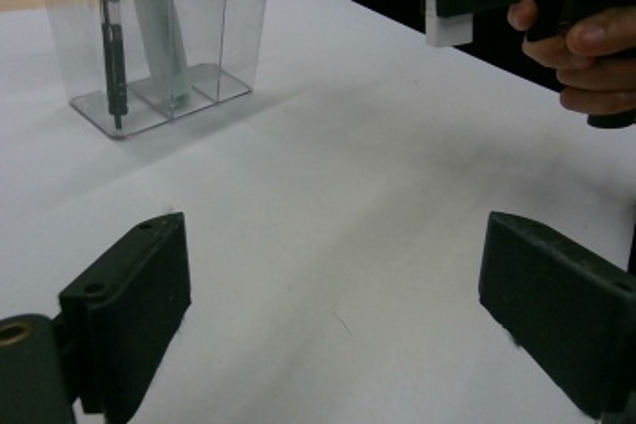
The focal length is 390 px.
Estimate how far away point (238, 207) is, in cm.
22.5
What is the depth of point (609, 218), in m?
0.299
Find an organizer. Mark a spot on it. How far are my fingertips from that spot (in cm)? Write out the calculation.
Where the fingertips would meet: at (337, 233), depth ~ 11.4 cm
Organizer: at (158, 46), depth ~ 22.8 cm
Forward = object depth - fingertip depth = 22.8 - 11.4 = 11.4 cm
Right of the fingertips ~ -9.4 cm
Down from the fingertips ~ -10.1 cm
Total distance = sqrt(forward**2 + right**2 + down**2) = sqrt(11.4**2 + (-9.4)**2 + (-10.1)**2) = 17.9 cm
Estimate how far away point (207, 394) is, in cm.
14.9
